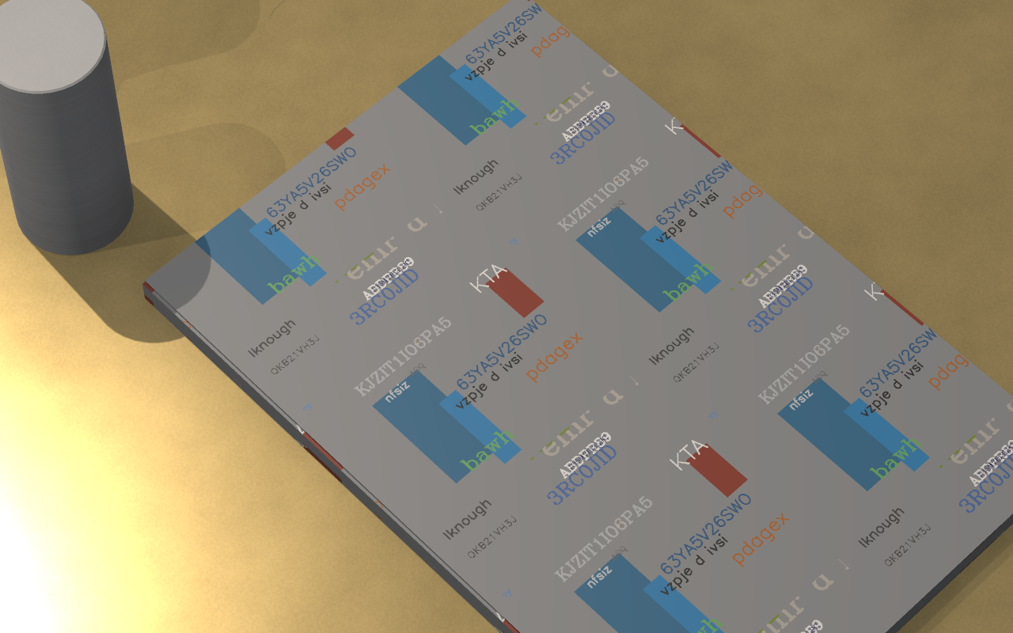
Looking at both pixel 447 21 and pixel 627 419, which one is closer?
pixel 627 419

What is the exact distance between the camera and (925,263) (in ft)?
3.134

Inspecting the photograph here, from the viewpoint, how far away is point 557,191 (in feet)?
3.139

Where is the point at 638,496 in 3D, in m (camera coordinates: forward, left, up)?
(0.899, -0.039, -0.054)

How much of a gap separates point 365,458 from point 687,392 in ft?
0.330

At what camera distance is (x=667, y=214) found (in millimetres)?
953

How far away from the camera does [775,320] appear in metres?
0.932

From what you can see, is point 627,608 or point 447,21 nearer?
point 627,608

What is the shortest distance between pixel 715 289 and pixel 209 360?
0.522ft

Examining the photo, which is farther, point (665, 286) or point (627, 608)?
point (665, 286)

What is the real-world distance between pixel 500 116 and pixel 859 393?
0.150 m

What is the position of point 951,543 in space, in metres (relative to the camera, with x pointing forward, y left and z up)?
(0.892, -0.132, -0.067)

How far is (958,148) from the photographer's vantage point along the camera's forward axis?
0.979 meters

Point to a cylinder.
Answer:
[62, 126]

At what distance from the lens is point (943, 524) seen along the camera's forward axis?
89.6cm

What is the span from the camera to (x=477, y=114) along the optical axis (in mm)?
972

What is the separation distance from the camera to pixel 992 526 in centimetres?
89.5

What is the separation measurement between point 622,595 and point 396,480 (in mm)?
77
